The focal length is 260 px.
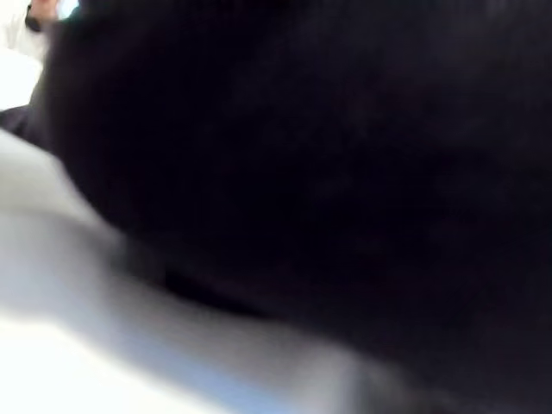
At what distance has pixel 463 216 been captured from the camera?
0.066 metres

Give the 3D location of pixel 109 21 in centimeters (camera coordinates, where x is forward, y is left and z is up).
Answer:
(6.9, 4.6, 5.1)

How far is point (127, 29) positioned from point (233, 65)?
0.099ft

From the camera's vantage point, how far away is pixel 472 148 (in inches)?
2.37

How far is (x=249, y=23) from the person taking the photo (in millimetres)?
64

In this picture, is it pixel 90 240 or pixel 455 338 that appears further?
pixel 90 240

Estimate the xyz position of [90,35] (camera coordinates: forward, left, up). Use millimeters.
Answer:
(70, 52, 49)

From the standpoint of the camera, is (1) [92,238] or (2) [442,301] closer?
(2) [442,301]

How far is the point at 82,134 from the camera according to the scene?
7.8cm

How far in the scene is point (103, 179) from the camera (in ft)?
0.269

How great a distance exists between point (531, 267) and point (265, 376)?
7.8 centimetres

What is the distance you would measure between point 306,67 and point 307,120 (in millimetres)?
12

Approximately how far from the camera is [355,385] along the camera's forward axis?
0.267ft

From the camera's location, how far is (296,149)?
6.9 centimetres

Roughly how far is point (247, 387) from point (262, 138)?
7.2 cm

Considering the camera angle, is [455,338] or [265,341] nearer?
[455,338]

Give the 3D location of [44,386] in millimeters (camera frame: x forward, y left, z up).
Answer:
(68, 63, -46)

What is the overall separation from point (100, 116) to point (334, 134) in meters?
0.067

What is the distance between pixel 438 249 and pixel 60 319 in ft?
0.355

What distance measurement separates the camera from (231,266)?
80 millimetres

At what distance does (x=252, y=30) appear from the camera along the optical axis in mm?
64
